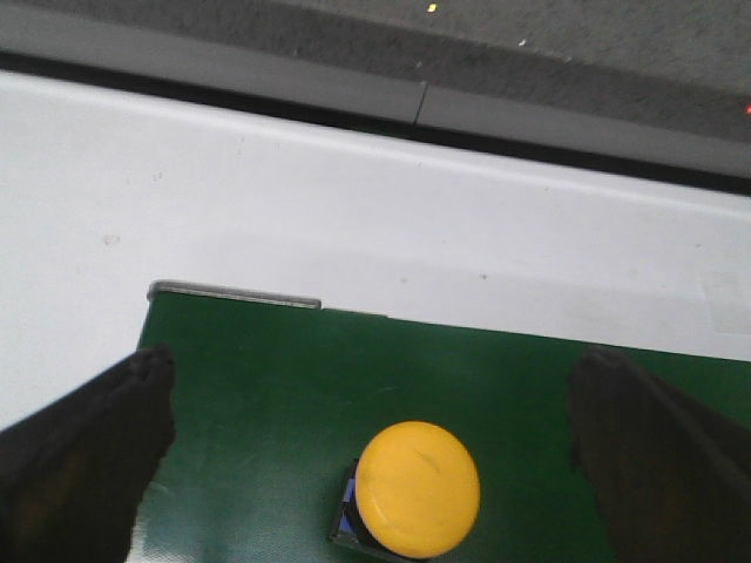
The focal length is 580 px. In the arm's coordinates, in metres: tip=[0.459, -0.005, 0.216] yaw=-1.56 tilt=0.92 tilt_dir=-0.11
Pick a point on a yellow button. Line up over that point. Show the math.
Yellow button: pixel (415, 477)
Spot straight below the gripper: (307, 515)
Error right in the image ≈ 0.027 m
Error up in the image ≈ 0.003 m
Image right, in the arm's axes = (cos(yaw), sin(yaw)) = (cos(-1.56), sin(-1.56)) = (0.011, -1.000)
Image up, in the arm's axes = (-sin(yaw), cos(yaw)) = (1.000, 0.011)
Move = error right × image right + error up × image up = 0.027 × (0.011, -1.000) + 0.003 × (1.000, 0.011) = (0.003, -0.027) m
Target = tip + move = (0.459, -0.005) + (0.003, -0.027) = (0.462, -0.032) m
Length of the move = √(0.003² + (-0.027)²) = 0.027 m
Lined up before the move (within 0.02 m)? 0.027 ≥ 0.02, so no
